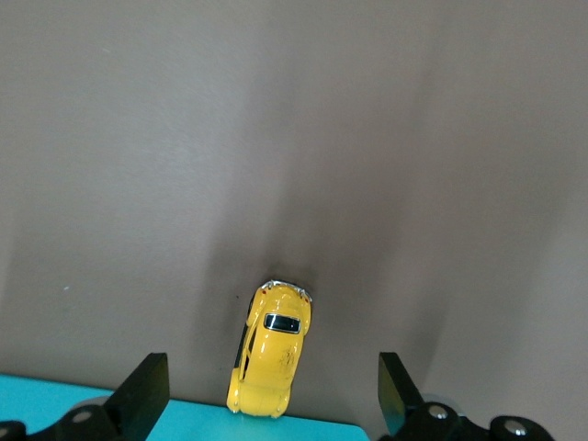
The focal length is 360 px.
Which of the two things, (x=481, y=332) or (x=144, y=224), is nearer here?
(x=144, y=224)

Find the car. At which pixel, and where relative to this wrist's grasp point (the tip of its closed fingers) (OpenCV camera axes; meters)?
(270, 352), offset (-0.008, 0.027, 0.084)

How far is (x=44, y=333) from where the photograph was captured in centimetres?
25.7

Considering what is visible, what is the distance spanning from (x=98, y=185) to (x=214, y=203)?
3.14 inches

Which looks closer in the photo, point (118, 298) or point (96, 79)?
point (96, 79)

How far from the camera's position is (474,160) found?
0.28 meters

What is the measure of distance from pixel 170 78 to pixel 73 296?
0.17 meters

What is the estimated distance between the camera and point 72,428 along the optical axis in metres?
0.10

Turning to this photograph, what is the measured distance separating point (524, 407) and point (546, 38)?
319mm

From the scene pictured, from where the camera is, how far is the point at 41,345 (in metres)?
0.26

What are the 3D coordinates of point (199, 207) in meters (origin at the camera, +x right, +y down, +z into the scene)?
(-0.070, -0.013, 0.257)

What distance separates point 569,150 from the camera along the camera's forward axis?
0.29 m

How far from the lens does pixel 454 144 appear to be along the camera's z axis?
275 mm

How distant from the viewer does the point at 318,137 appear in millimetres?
260

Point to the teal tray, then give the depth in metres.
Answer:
(55, 410), 0.236 metres

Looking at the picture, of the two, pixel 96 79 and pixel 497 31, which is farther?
pixel 497 31

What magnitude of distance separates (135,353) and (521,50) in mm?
375

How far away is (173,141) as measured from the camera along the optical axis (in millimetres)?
247

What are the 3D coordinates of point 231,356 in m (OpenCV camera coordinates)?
(-0.052, 0.105, 0.281)
